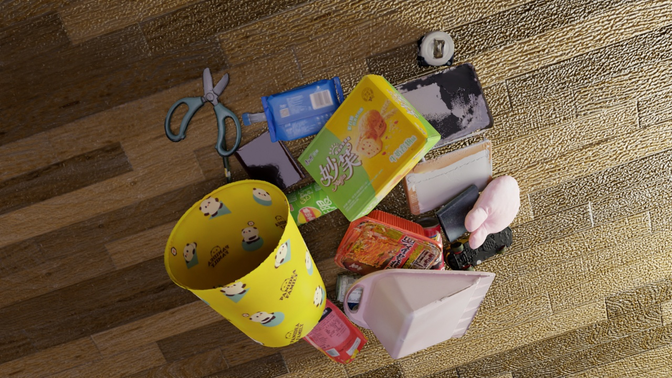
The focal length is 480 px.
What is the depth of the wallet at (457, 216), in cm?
98.4
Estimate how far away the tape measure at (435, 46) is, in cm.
90.0
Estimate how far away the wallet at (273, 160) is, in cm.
95.8
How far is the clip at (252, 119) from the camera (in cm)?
92.8
